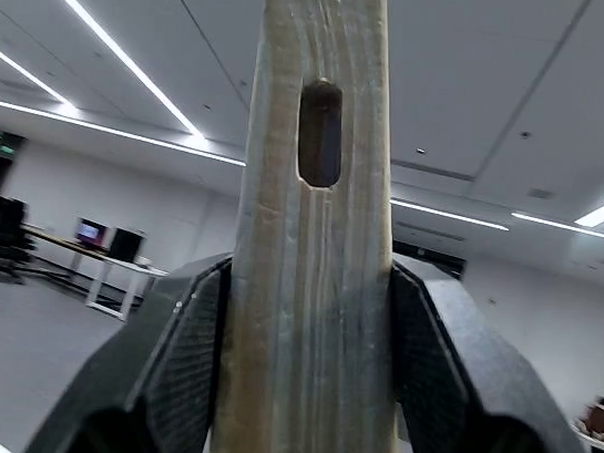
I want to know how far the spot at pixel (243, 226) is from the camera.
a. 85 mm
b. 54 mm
a

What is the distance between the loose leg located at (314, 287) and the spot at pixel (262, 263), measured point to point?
14 mm

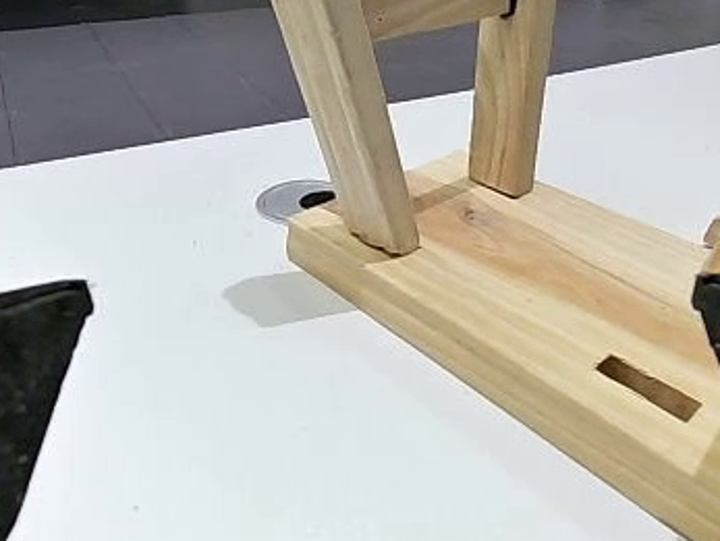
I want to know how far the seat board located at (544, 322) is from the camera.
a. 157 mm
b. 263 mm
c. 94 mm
b

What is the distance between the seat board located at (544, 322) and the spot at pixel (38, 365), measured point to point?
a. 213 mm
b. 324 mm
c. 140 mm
a

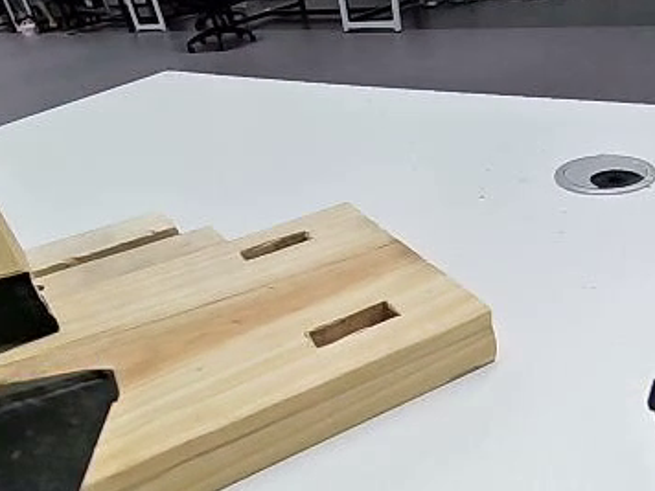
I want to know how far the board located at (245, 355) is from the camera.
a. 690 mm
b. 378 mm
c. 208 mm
c

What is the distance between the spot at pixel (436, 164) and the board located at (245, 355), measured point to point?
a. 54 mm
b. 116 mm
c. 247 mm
c

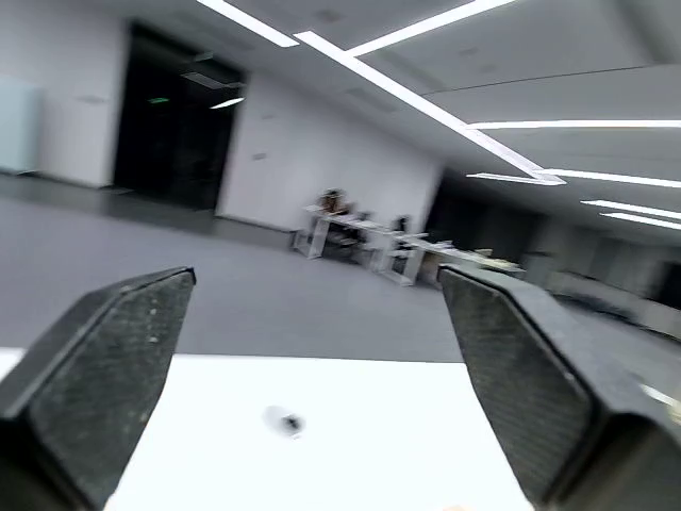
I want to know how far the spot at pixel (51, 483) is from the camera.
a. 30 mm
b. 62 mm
b

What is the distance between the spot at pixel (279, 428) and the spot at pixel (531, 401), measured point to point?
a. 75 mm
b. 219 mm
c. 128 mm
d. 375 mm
d

